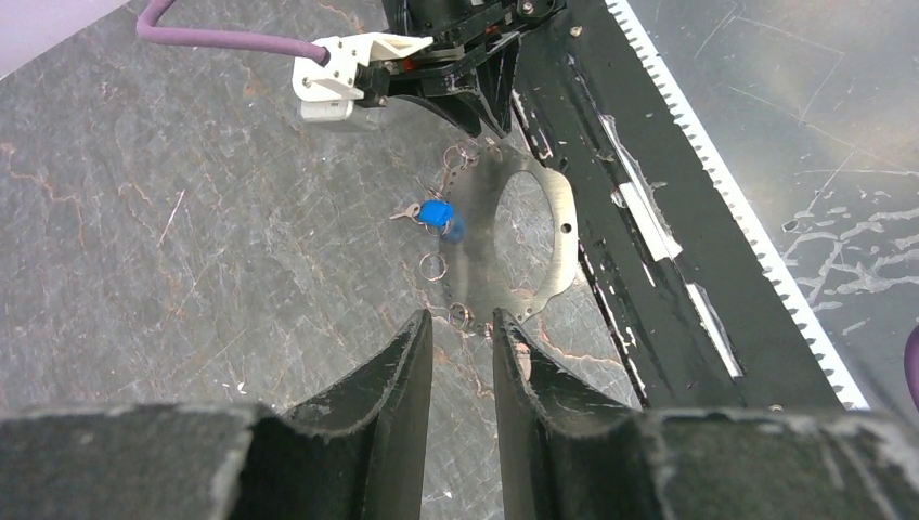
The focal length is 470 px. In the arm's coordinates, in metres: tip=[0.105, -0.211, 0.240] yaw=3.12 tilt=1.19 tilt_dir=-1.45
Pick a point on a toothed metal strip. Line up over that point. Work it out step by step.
Toothed metal strip: pixel (837, 374)
Where the gripper would land: (559, 364)
Error right in the picture ~ 0.181 m
Error up in the picture ~ -0.011 m
Picture right, in the arm's axes = (cos(yaw), sin(yaw)) = (cos(3.12), sin(3.12)) = (-1.000, 0.022)
Picture up, in the arm's axes = (-sin(yaw), cos(yaw)) = (-0.022, -1.000)
Move = error right * picture right + error up * picture up = 0.181 * (-1.000, 0.022) + (-0.011) * (-0.022, -1.000) = (-0.181, 0.015) m
New position = tip + move = (0.105, -0.211) + (-0.181, 0.015) = (-0.076, -0.196) m
Length of the move = sqrt((-0.181)**2 + 0.015**2) = 0.182 m
Lined up already (within 0.02 m)? 0.182 >= 0.02, so no
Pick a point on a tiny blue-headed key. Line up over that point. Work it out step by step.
Tiny blue-headed key: pixel (435, 213)
Where the gripper would land: (559, 364)
Error right in the picture ~ -0.096 m
Error up in the picture ~ 0.129 m
Picture right, in the arm's axes = (cos(yaw), sin(yaw)) = (cos(3.12), sin(3.12)) = (-1.000, 0.022)
Picture up, in the arm's axes = (-sin(yaw), cos(yaw)) = (-0.022, -1.000)
Move = error right * picture right + error up * picture up = -0.096 * (-1.000, 0.022) + 0.129 * (-0.022, -1.000) = (0.093, -0.131) m
New position = tip + move = (0.105, -0.211) + (0.093, -0.131) = (0.198, -0.342) m
Length of the move = sqrt(0.093**2 + (-0.131)**2) = 0.161 m
Lined up already (within 0.02 m)? 0.161 >= 0.02, so no
